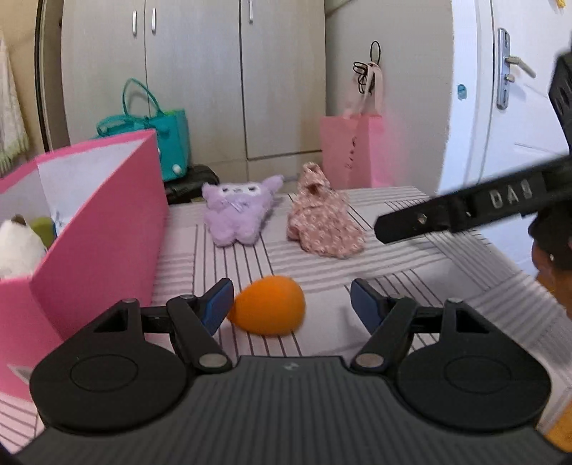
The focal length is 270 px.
### The purple plush @ (236, 211) is where the floral cloth @ (324, 223) has to end up. Which way does it move, left or right?
left

### If the white door @ (508, 118) stays put, which way does the orange soft egg @ (267, 305) go to reach it, right or left?
right

### Should the orange soft egg @ (267, 305) go down or up in the frame in order to reach the pink box @ (97, 229)?
up

### Looking at the picture, would you say the white door @ (508, 118) is left or right of the pink box @ (97, 229)?
right

### Image-space vertical direction needed to move the white door @ (508, 118) onto the pink box @ (97, 229): up or down?
down

### Against the pink box @ (97, 229), is the purple plush @ (236, 211) farther from or nearer to the camera? Reply farther or closer.
farther

### Is the purple plush @ (236, 211) narrow enough to fit between the fingers when they open to 3 cm? Reply YES or NO.
NO

